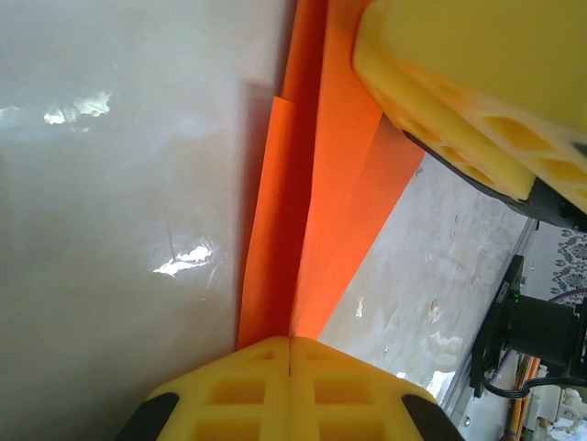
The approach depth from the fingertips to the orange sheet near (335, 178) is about 2.1 cm.
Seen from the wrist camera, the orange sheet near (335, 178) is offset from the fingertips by 1.1 cm to the right.
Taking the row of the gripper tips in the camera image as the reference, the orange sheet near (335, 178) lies above it.
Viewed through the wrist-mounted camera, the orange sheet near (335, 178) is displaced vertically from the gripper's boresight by 4.1 cm up.
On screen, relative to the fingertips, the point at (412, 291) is higher.
